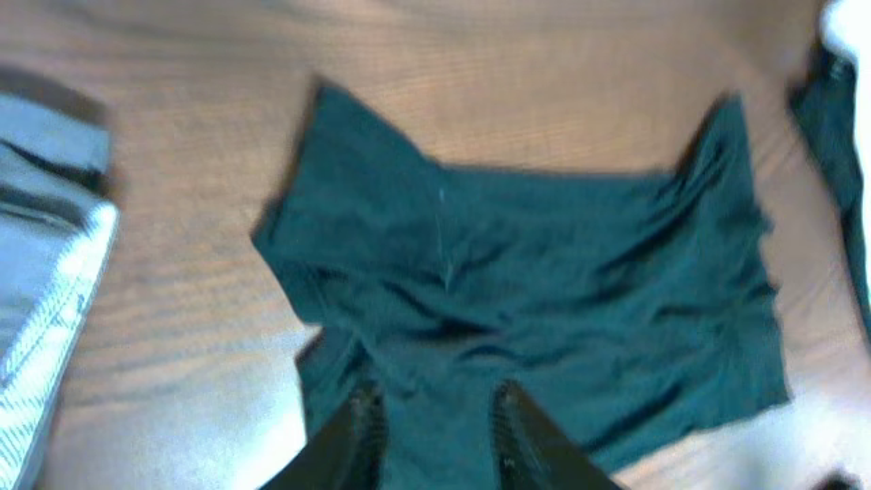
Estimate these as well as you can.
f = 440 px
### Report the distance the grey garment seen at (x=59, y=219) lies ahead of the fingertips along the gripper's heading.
Around 120 millimeters forward.

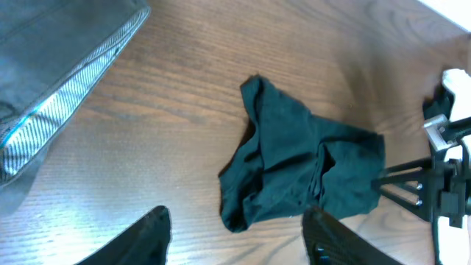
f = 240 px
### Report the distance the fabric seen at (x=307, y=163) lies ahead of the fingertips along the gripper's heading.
Around 235 millimeters forward.

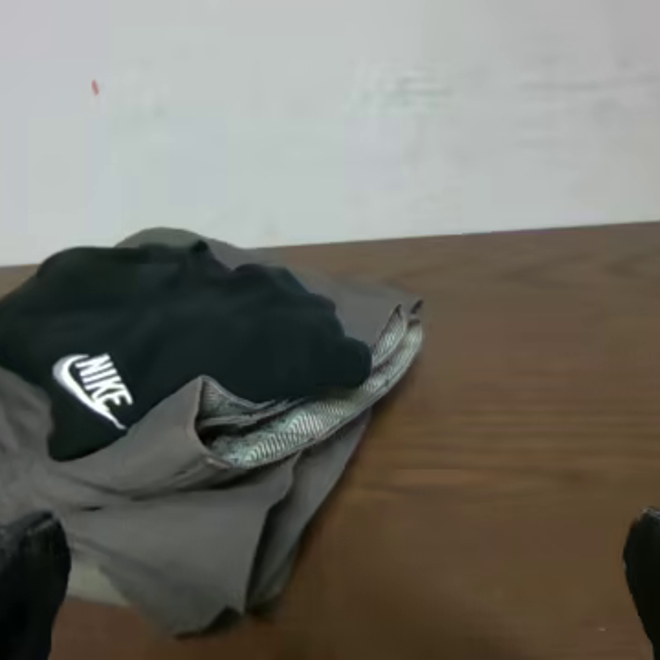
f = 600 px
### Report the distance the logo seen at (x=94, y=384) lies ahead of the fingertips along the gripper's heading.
Around 151 millimeters forward.

